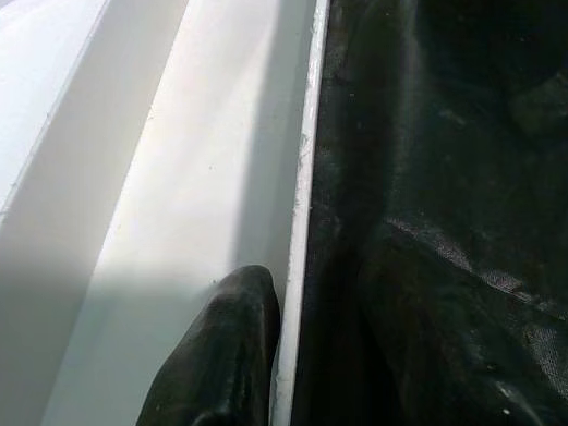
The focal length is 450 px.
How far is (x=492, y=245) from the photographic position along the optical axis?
10.6cm

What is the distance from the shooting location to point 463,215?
11.3cm

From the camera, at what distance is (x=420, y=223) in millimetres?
112

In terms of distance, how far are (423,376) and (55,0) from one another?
0.28 metres

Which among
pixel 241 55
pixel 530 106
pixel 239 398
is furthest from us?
pixel 241 55

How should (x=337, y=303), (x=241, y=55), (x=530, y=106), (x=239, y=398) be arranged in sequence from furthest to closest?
(x=241, y=55), (x=530, y=106), (x=337, y=303), (x=239, y=398)

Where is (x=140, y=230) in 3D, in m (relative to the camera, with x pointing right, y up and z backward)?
(-0.047, -0.006, -0.143)

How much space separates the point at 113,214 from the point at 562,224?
13.3 centimetres

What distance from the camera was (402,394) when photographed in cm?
7.0

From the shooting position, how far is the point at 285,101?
15.4 cm

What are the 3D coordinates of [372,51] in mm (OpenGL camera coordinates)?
(31, 56, -155)

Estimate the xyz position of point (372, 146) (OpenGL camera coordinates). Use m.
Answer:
(0.026, 0.019, -0.130)

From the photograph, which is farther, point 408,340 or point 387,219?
point 387,219

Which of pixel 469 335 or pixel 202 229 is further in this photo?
pixel 202 229

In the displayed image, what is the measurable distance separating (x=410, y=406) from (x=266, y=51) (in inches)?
5.74

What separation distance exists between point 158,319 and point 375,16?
129 millimetres

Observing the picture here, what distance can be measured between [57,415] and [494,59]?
16.6cm

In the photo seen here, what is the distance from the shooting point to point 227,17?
0.20 metres

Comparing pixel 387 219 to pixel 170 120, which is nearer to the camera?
pixel 387 219

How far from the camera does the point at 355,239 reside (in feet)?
0.36

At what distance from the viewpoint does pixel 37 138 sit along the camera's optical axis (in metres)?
0.13

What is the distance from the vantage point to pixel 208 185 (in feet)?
0.48

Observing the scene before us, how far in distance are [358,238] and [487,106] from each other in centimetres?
6.2
